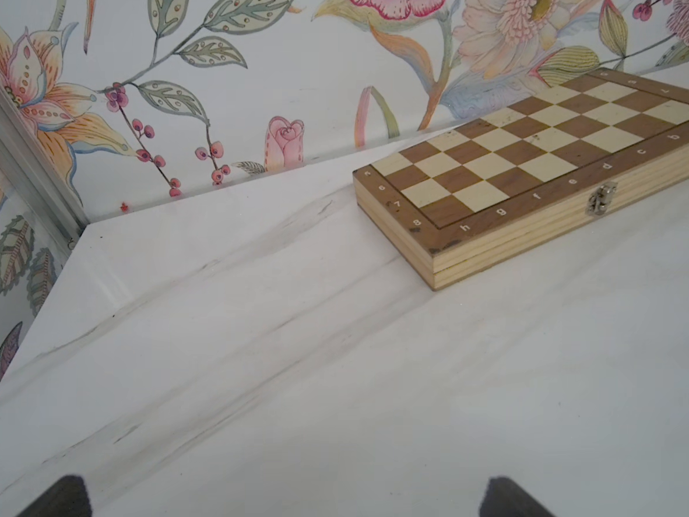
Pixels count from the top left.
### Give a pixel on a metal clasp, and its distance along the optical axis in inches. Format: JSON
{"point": [601, 200], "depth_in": 10}

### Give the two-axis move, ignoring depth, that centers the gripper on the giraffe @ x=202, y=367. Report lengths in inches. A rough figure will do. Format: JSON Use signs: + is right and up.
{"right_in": null, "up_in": null}

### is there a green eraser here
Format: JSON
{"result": false}

